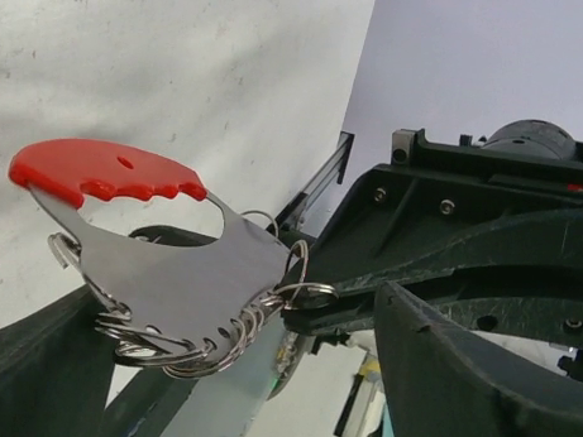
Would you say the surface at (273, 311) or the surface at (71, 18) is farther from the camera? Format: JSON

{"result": "surface at (71, 18)"}

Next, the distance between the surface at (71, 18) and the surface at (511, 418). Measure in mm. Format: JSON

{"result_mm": 217}

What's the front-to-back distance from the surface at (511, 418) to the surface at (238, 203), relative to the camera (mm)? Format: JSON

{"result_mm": 433}

